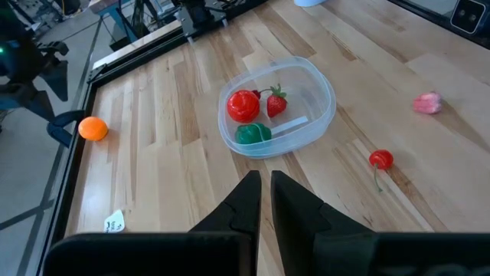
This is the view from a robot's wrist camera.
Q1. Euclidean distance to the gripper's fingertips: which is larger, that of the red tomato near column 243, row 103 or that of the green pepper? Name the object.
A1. The red tomato

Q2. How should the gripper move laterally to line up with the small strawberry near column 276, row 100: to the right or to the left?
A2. Right

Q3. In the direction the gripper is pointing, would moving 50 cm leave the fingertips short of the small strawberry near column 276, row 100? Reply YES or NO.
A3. NO

